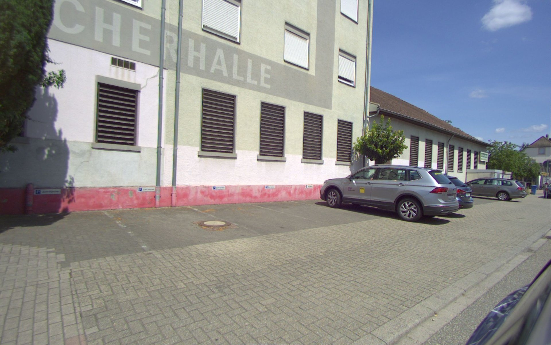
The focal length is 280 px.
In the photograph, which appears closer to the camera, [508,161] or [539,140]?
[508,161]

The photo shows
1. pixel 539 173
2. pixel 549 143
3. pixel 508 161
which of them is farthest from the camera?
pixel 549 143

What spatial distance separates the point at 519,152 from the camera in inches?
1401

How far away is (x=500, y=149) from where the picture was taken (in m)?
36.9

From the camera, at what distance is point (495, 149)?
36614 mm

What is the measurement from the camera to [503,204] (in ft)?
52.8

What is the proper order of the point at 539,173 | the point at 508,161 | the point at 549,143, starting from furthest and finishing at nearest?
the point at 549,143 > the point at 539,173 > the point at 508,161

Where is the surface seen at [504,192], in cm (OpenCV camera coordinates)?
(1614, 154, 1978)

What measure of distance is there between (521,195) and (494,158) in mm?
23542

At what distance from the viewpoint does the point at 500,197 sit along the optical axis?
21.9m

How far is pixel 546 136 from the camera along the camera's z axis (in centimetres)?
6478

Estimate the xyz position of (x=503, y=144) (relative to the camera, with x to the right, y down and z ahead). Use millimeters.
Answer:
(30314, -3079, 37255)

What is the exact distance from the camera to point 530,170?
4051 cm

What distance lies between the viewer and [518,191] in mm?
18655

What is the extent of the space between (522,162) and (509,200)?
21.7 metres

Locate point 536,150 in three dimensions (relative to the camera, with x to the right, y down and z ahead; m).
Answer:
(60.66, -4.09, 65.38)

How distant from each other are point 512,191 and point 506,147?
2221 centimetres

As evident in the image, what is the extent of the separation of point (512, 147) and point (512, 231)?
45.2 metres

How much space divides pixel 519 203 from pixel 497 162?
84.5ft

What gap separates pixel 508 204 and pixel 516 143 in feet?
88.8

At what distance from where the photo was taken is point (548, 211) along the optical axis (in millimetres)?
13176
